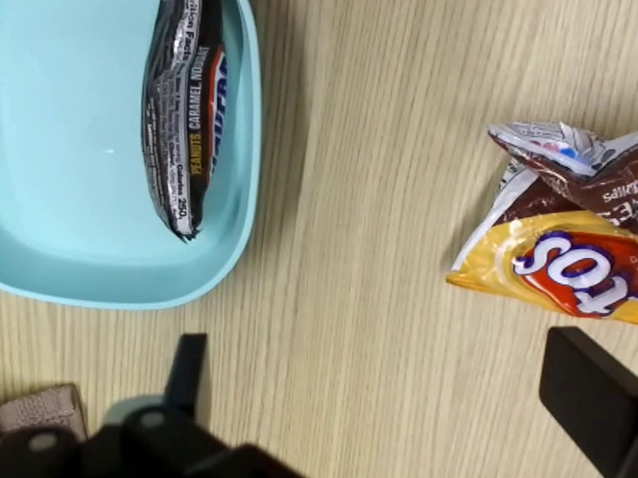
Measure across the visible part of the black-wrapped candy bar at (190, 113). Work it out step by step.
Physical span ≈ 3.7 cm
Edges: (142, 112), (223, 115)
Apparent span = √((223 − 142)² + (115 − 112)²) = 81 px
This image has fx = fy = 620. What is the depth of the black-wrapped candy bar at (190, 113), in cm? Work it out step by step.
Depth = focal length × physical span / apparent span = 620 × 3.7 / 81 = 28.3 cm
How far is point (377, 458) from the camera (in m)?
0.35
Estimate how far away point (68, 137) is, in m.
0.34
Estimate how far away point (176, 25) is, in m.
0.26
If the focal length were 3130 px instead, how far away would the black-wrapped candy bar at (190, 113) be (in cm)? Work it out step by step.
Depth = focal length × physical span / apparent span = 3130 × 3.7 / 81 = 143.0 cm
